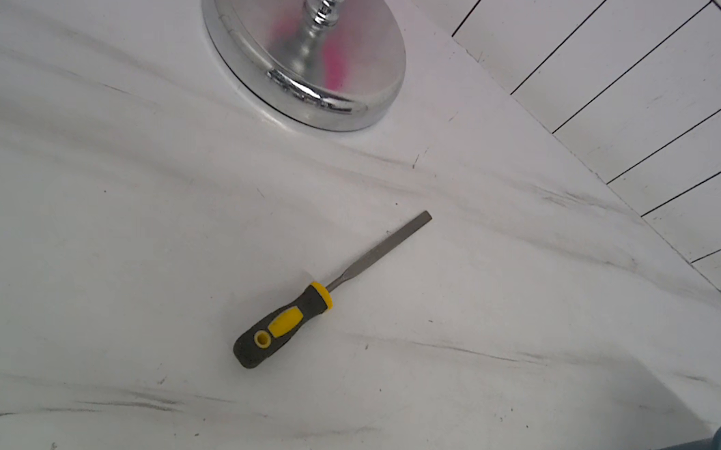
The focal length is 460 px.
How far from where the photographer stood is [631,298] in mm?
437

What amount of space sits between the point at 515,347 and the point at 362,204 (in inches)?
5.52

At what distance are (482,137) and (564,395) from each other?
0.206 meters

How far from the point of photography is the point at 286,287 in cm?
24.6

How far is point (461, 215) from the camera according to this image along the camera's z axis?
1.171ft

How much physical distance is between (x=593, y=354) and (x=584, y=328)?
0.019m

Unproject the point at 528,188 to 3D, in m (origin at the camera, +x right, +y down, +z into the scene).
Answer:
(0.141, -0.025, 0.426)

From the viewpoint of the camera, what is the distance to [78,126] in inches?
8.75

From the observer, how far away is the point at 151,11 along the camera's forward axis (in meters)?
0.285

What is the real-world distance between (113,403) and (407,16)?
390mm

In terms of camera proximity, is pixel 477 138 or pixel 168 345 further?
pixel 477 138

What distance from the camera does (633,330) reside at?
415 millimetres

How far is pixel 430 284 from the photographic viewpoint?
307 mm

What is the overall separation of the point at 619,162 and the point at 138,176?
1.487 feet

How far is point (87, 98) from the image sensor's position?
233 millimetres

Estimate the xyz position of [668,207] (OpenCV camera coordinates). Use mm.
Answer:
(299, -10, 507)

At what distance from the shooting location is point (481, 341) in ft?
1.011

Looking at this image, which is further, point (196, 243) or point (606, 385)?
point (606, 385)

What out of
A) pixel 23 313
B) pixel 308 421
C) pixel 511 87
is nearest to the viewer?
pixel 23 313

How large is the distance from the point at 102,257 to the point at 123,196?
3.4 cm

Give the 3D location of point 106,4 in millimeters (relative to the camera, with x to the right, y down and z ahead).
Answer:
(-148, -118, 269)

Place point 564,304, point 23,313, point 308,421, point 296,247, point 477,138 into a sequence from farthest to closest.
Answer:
point 477,138
point 564,304
point 296,247
point 308,421
point 23,313

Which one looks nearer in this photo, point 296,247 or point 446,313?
point 296,247
